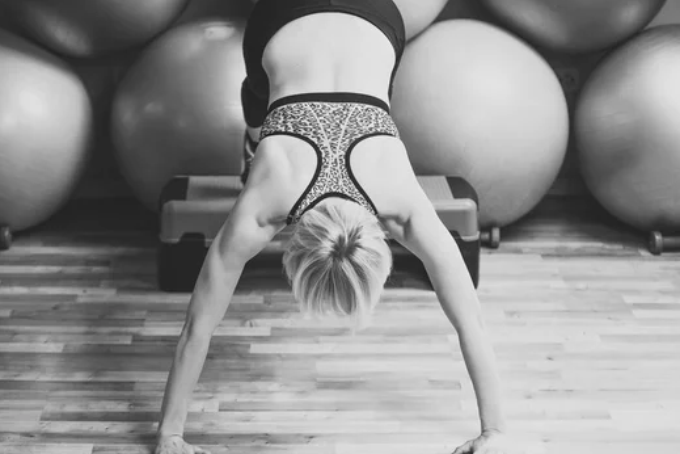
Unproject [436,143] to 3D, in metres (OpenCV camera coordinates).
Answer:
(0.33, -0.28, 3.21)

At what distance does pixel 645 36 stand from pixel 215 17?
5.08ft

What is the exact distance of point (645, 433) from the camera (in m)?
2.32

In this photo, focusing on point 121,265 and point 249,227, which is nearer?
point 249,227

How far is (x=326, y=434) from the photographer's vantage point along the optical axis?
2315 millimetres

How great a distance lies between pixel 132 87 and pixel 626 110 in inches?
68.1

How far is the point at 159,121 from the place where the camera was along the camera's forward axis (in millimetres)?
3255

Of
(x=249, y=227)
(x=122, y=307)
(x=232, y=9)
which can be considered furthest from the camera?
(x=232, y=9)

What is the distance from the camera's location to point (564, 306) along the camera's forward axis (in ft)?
9.90

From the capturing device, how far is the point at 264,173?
2.16 m

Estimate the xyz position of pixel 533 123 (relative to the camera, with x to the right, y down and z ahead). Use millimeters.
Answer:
(663, -352, 3231)

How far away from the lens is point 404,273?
3192mm

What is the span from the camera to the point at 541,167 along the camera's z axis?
3.30m

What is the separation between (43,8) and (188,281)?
108cm

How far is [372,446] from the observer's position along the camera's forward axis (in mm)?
2272

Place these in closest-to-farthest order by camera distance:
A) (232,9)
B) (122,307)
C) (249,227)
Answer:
1. (249,227)
2. (122,307)
3. (232,9)

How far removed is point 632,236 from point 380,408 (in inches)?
61.5

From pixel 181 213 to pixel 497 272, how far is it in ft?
3.62

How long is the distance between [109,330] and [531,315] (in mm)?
1305

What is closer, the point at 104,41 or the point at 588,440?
the point at 588,440

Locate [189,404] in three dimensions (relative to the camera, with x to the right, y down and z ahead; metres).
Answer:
(-0.39, 0.46, 2.44)

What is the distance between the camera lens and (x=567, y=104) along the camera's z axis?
12.5 ft

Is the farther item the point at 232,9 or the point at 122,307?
the point at 232,9
